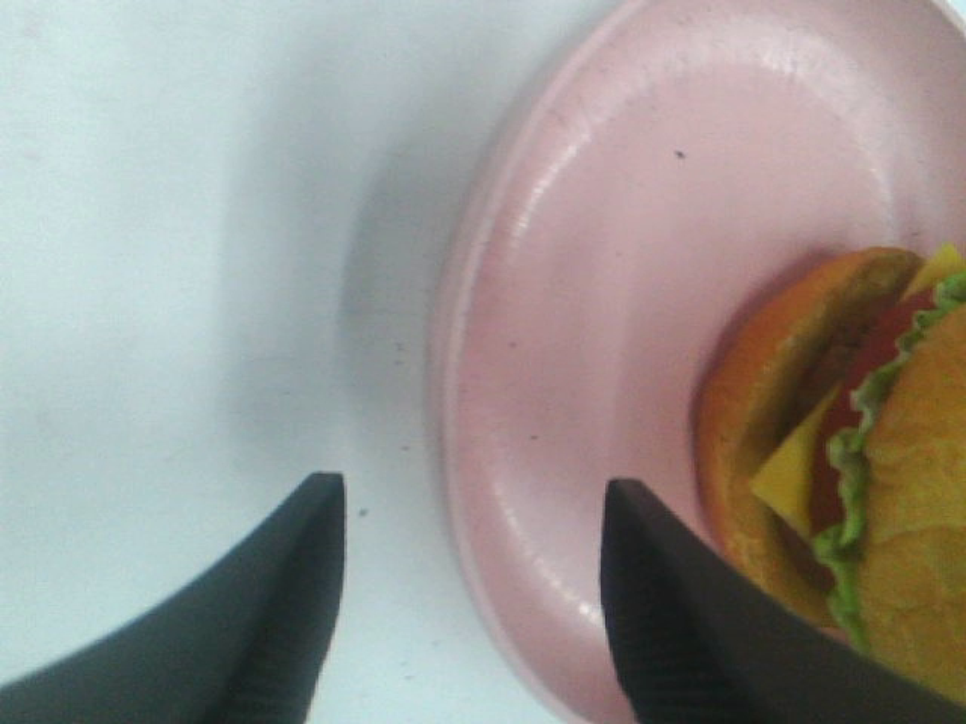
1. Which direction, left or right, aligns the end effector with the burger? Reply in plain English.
Hmm, right.
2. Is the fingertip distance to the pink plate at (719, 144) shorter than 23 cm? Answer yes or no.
yes
